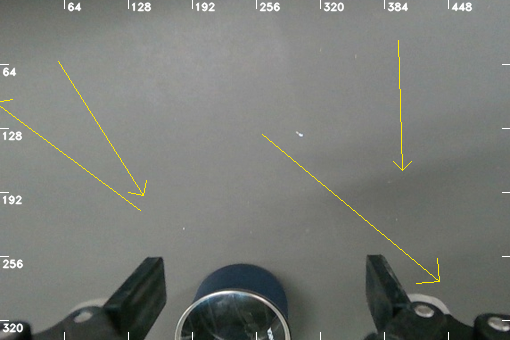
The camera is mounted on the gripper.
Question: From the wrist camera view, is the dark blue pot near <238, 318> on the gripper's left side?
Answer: yes

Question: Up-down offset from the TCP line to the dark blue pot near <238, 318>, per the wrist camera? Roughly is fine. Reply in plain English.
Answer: Move 23 centimetres down.

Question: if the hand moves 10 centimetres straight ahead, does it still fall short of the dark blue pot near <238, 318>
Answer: yes

